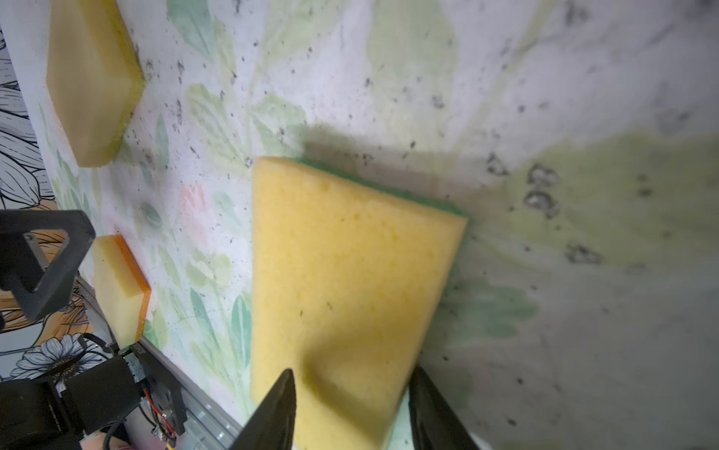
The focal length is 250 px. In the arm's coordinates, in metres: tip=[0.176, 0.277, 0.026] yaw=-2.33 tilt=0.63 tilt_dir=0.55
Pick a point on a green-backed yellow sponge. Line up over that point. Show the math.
Green-backed yellow sponge: pixel (350, 253)
Spot straight below the gripper: (349, 382)
Offset right in the picture: about 0.003 m
Offset up in the picture: about 0.049 m
Picture right, in the arm's axes = (cos(yaw), sin(yaw)) = (cos(-2.33), sin(-2.33)) = (-0.688, -0.725)
Picture up, in the arm's axes = (-sin(yaw), cos(yaw)) = (0.725, -0.688)
Move = offset right * picture right + offset up * picture up = 0.003 * (-0.688, -0.725) + 0.049 * (0.725, -0.688) = (0.033, -0.036) m
New position = tip + move = (0.176, 0.277) + (0.033, -0.036) = (0.209, 0.241) m
Distance to move = sqrt(0.033^2 + (-0.036)^2) = 0.049 m
Lined up before the move (within 0.02 m)? 0.049 >= 0.02, so no
